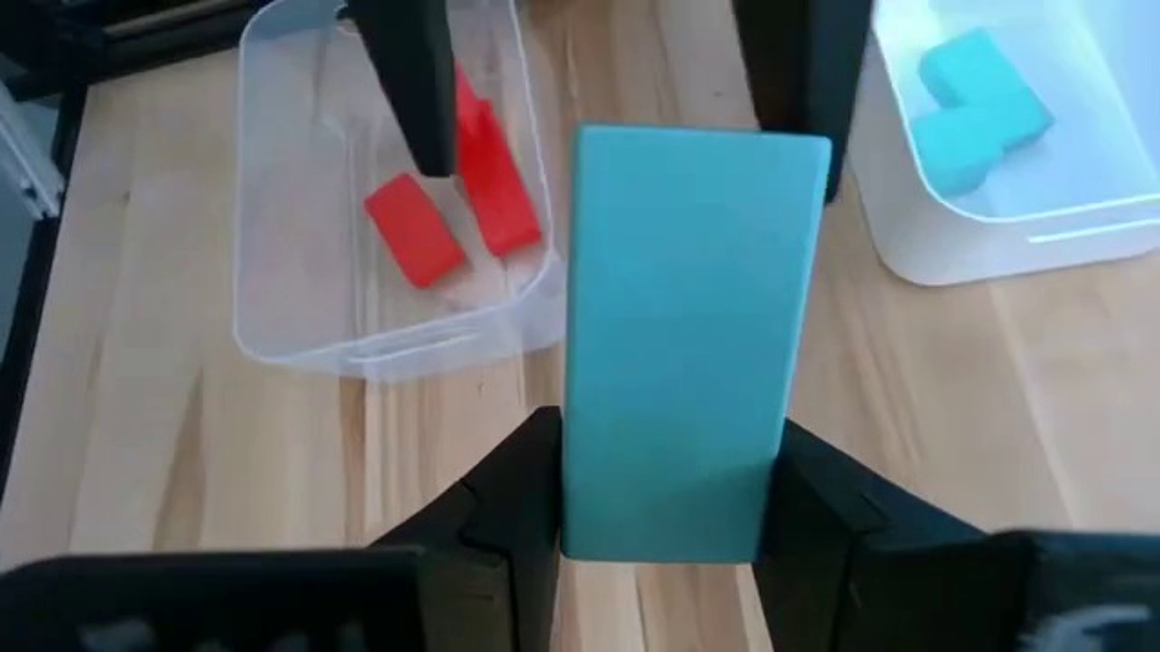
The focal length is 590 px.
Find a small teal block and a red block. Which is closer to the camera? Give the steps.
Small teal block: at (956, 142), depth ~ 27.9 cm
Red block: at (401, 207), depth ~ 32.5 cm
Compare the depths: 27.9 < 32.5
Closer to the camera: small teal block
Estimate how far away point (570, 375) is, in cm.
7.9
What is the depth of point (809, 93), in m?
0.083
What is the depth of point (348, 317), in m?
0.330
